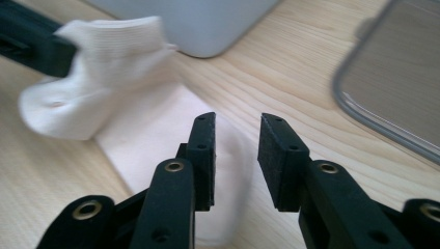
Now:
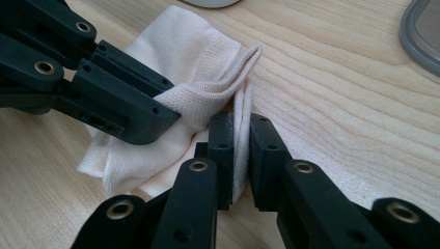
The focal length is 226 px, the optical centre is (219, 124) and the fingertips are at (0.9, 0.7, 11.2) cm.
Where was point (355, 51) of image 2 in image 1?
[302, 97]
